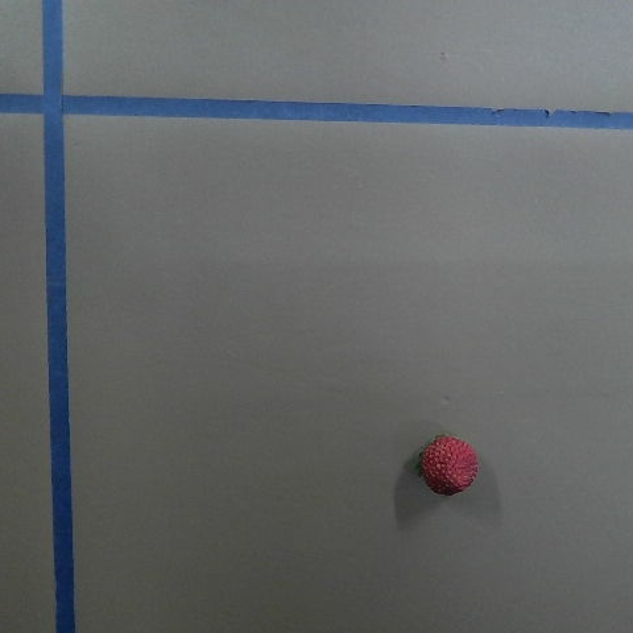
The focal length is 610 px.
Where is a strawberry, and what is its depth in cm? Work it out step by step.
Location: (449, 458)
Edge pixels: (428, 444), (468, 484)
Apparent span = √((468 − 428)² + (484 − 444)²) = 57 px
Physical span ≈ 3.0 cm
Depth = focal length × physical span / apparent span = 610 × 3.0 / 57 = 32.1 cm
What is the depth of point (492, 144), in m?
0.343
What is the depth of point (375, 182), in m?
0.336
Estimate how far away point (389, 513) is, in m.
0.342
